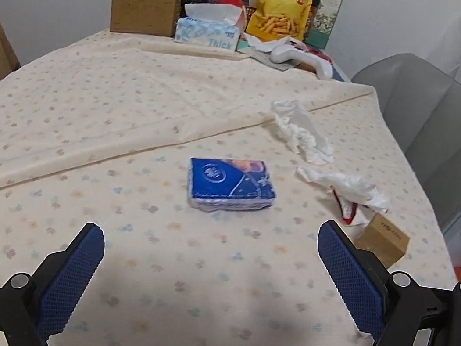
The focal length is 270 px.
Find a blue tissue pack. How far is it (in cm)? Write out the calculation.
Position in the image: (230, 184)
Opposite edges: (189, 183), (273, 187)
Apparent size = √((273 - 189)² + (187 - 183)²) = 84 px
Real size ≈ 7.4 cm
Distance = focal length × real size / apparent size = 270 × 7.4 / 84 = 23.8 cm
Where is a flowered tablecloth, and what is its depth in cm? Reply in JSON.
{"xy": [78, 140], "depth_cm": 24.6}
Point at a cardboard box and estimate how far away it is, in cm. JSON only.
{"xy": [144, 4], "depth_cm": 56.9}
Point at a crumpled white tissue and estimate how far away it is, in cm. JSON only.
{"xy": [302, 131], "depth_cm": 32.0}
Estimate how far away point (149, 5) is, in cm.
57.0
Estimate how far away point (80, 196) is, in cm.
21.4
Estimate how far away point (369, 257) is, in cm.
7.7
